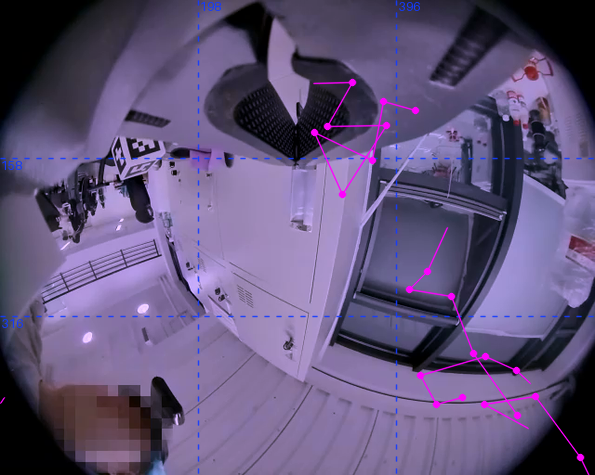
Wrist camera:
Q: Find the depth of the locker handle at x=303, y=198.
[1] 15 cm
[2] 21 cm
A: 2
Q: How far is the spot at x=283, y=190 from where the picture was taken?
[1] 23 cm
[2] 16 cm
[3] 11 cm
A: 1
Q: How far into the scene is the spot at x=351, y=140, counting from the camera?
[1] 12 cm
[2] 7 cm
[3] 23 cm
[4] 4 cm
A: 2
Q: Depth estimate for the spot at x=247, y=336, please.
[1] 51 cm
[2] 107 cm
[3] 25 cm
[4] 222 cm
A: 1
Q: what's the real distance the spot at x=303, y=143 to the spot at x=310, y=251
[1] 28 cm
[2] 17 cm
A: 2
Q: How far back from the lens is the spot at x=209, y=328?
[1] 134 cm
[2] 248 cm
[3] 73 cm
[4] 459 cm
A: 1
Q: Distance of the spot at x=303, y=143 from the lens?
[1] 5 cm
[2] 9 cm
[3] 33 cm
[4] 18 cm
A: 2
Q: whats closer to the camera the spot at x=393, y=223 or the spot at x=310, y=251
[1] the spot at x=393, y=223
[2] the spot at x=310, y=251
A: 2
